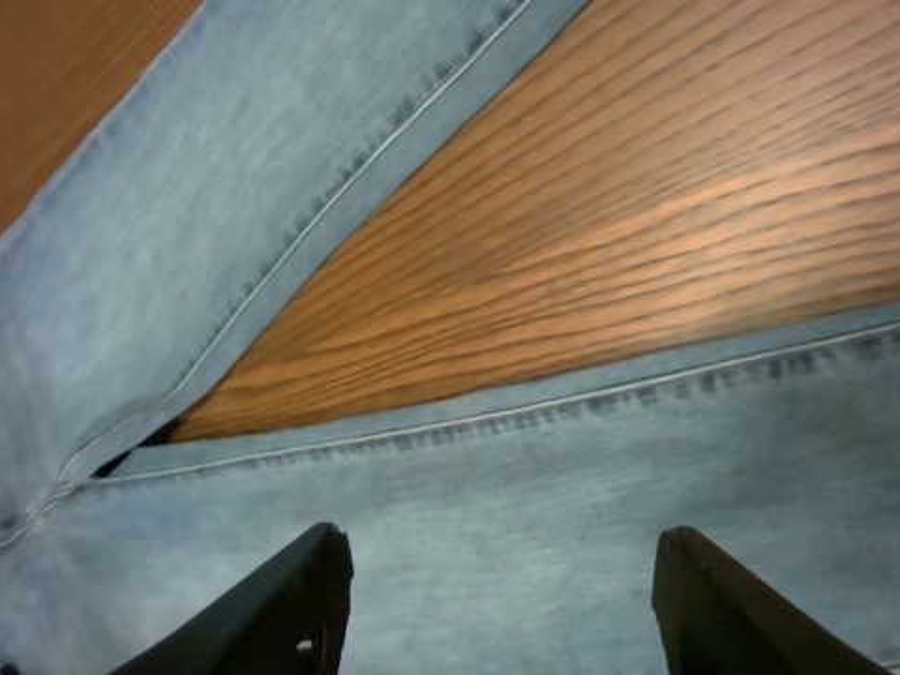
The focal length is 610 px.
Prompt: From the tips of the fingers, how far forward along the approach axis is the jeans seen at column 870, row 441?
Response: around 12.8cm

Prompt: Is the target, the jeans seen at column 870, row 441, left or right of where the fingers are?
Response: right

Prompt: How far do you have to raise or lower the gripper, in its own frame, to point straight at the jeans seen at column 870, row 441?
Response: 6.6cm down

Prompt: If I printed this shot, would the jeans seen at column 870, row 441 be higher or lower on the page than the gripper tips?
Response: higher

